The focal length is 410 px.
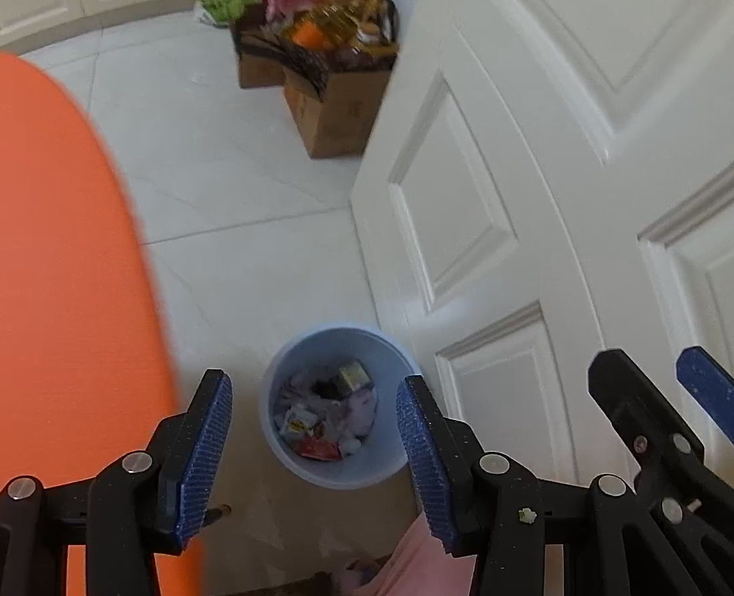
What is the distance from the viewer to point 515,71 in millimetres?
362

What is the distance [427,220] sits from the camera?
668 millimetres

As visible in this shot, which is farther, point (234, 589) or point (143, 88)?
point (143, 88)

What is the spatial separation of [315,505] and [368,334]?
1.334 feet

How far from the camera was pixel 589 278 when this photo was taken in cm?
33.7

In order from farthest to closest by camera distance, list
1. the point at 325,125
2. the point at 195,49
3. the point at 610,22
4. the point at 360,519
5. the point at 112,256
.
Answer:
1. the point at 195,49
2. the point at 325,125
3. the point at 360,519
4. the point at 610,22
5. the point at 112,256

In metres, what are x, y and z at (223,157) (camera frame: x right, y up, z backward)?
(-0.370, 0.368, -1.011)

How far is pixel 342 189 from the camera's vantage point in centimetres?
105.5

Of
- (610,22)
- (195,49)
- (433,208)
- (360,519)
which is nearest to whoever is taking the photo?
(610,22)

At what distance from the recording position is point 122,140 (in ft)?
3.162

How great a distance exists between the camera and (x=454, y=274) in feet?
1.983

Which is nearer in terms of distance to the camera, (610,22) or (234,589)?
(610,22)

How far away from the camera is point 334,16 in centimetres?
80.1

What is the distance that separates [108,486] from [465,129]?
0.526m

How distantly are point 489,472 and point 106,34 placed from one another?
5.567ft

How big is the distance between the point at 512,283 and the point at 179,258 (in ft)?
2.447

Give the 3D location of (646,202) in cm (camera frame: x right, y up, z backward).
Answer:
(21.2, 6.8, -25.8)

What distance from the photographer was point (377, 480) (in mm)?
562

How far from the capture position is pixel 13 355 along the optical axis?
12.6cm

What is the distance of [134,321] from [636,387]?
184mm

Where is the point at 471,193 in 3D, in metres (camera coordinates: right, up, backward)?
(0.135, 0.131, -0.516)

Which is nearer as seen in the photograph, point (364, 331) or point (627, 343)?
point (627, 343)

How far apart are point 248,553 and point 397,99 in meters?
0.916
